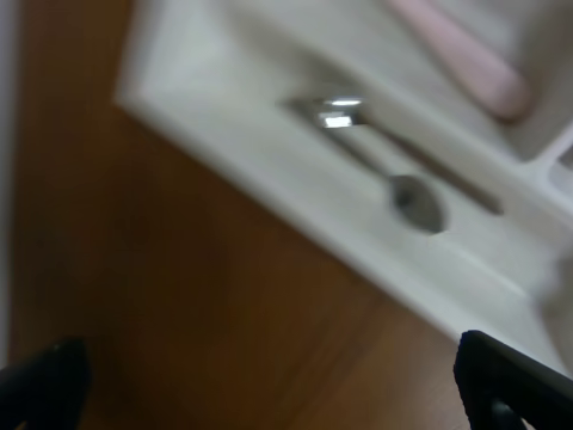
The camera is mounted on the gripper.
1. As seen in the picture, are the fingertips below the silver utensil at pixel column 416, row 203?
Yes.
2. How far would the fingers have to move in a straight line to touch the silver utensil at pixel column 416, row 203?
The fingertips are 7.9 in from the silver utensil at pixel column 416, row 203.
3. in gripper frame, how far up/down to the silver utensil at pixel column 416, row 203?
For the arm to point straight at the silver utensil at pixel column 416, row 203, its up/down shift in the end effector's frame is 1.5 in down.
